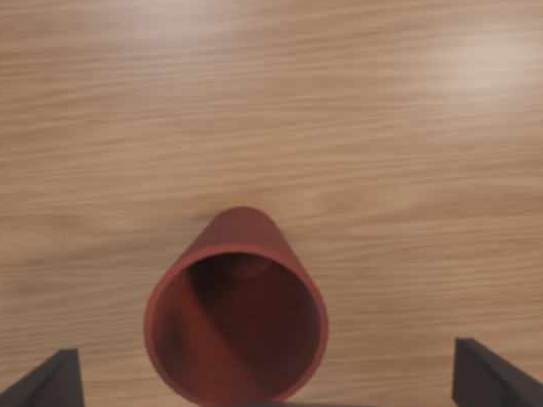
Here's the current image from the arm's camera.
viewer distance to the surface at (86,208)	9.9 inches
the cup at (236,315) camera range	8.7 inches
the surface at (5,88) depth value	9.3 inches
camera depth of the surface at (270,197)	10.1 inches
depth to the surface at (519,114)	10.0 inches
distance from camera to the surface at (510,287)	10.9 inches
